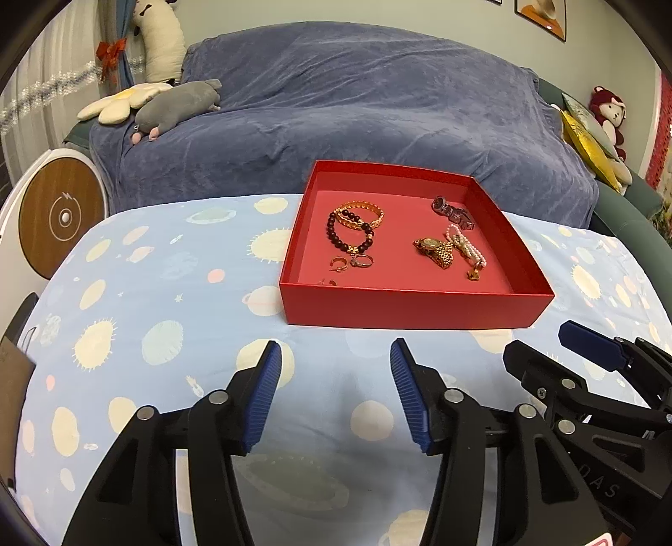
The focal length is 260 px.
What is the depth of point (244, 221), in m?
0.317
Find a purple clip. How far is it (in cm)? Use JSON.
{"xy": [452, 212], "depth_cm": 33.3}
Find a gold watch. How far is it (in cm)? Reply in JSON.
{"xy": [435, 250], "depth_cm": 26.7}
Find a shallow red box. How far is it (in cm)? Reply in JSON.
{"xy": [414, 305], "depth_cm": 18.7}
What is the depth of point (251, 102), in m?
0.923
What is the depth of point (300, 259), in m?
0.250
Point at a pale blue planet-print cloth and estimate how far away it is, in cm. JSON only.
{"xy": [168, 294], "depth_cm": 22.8}
